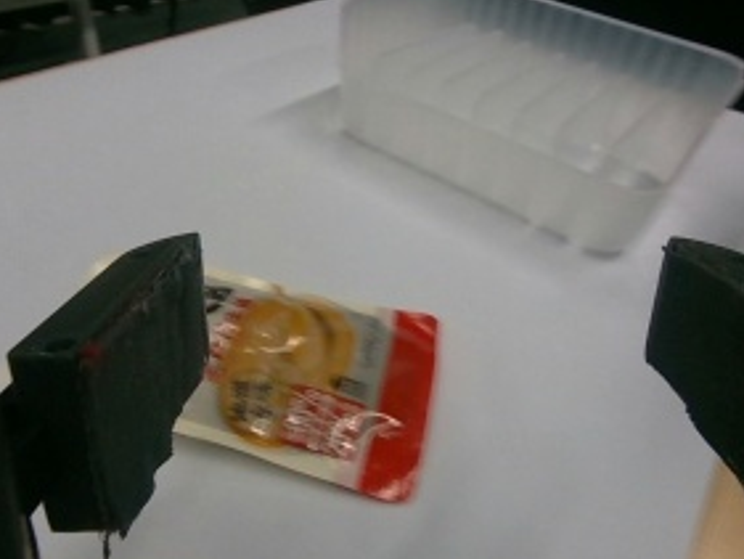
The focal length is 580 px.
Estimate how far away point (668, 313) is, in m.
0.096
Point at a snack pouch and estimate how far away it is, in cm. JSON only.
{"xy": [311, 398], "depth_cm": 22.4}
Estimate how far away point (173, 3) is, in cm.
230.4
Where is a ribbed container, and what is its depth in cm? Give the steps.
Position in the image: (541, 101)
Edge pixels: (343, 53), (684, 160)
Apparent span = sqrt((684 - 343)^2 + (160 - 53)^2) = 357 px
Real span ≈ 24.5 cm
Distance from the camera = focal length * real span / apparent span = 580 * 24.5 / 357 = 39.8 cm
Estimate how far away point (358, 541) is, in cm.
19.6
